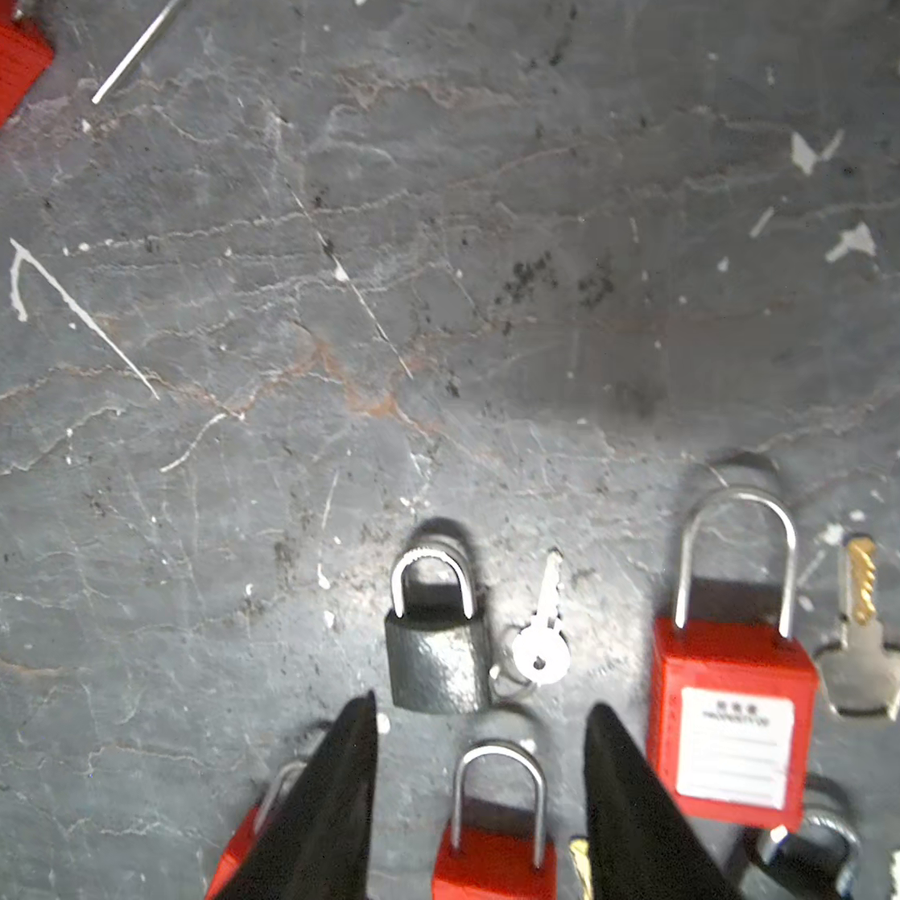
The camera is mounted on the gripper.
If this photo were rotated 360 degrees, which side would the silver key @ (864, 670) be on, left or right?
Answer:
right
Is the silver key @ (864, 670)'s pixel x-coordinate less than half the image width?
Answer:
no
